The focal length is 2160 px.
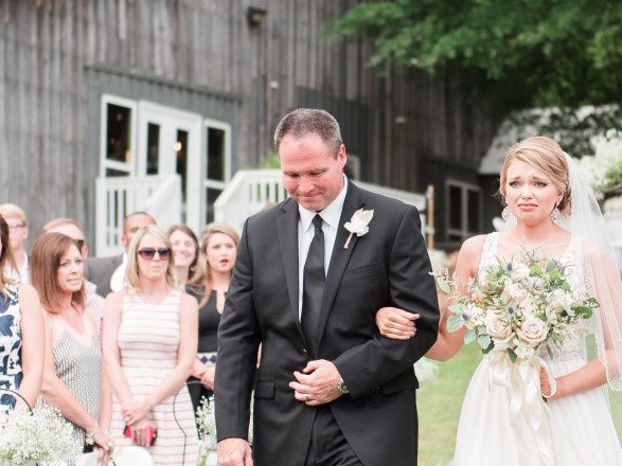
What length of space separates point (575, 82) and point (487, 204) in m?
6.35

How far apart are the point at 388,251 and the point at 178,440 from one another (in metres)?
5.35

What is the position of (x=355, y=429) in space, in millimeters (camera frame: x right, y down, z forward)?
(167, 736, 8073)

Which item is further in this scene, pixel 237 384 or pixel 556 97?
pixel 556 97

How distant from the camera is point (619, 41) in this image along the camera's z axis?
36133 millimetres

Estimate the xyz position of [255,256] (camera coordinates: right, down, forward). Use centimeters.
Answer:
(-22, 9, 850)

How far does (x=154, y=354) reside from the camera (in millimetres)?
13373

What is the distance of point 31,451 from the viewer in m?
10.0

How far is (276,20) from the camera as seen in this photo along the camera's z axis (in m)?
37.3

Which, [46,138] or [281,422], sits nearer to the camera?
[281,422]

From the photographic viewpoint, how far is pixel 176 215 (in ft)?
94.7

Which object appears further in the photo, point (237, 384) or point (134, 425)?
point (134, 425)

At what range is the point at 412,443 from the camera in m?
8.29

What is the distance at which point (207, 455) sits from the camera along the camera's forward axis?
12.6 metres

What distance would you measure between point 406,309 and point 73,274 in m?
4.90

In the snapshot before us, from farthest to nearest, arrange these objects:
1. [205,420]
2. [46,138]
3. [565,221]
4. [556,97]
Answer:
[556,97] > [46,138] > [205,420] > [565,221]

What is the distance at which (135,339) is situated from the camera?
13295 millimetres

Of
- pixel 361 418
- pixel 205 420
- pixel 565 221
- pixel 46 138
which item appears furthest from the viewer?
pixel 46 138

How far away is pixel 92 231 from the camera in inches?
1190

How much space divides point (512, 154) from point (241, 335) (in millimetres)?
1562

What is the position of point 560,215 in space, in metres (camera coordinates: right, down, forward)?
(1.10, -0.08, 9.57)

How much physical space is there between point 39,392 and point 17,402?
16.6 inches

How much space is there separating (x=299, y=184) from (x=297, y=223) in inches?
17.9
